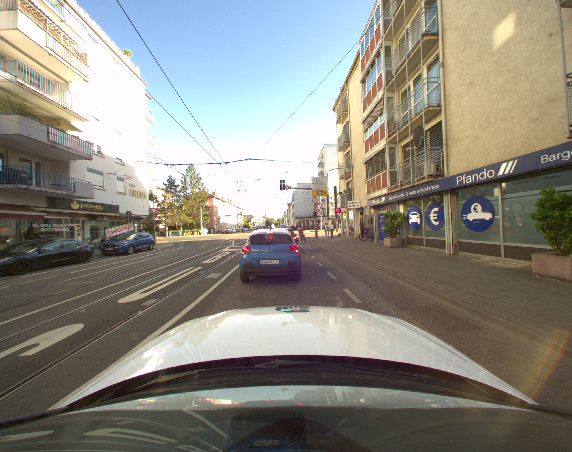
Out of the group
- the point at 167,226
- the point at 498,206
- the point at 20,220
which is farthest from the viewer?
the point at 167,226

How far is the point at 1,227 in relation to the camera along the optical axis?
1204cm

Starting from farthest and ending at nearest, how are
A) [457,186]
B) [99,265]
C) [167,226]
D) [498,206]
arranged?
[167,226] > [99,265] > [457,186] > [498,206]

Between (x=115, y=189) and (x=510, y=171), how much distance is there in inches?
1012

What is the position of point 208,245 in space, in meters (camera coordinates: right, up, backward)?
(-7.24, -1.84, -18.92)

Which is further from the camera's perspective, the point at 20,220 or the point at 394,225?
the point at 20,220

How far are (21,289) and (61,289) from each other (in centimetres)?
128

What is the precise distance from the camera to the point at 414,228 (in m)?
10.6

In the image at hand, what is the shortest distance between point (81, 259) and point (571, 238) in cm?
1898

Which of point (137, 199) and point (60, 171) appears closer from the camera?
point (60, 171)

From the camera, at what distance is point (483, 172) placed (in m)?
6.35

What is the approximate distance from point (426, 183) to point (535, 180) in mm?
3205

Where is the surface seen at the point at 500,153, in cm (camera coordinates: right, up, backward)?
(621, 208, -631)

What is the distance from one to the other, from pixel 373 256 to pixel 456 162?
4.57 meters

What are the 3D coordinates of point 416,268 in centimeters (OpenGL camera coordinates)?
(375, -129, -633)

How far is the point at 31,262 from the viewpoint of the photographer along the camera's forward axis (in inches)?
374

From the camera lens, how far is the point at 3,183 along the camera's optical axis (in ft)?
40.6

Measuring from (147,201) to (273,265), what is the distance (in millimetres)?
24358

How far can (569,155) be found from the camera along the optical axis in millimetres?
4467

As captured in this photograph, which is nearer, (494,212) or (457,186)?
(494,212)

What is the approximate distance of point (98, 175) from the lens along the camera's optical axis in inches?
698

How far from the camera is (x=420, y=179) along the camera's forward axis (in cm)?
898

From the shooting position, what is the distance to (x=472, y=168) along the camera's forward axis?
7.21 metres
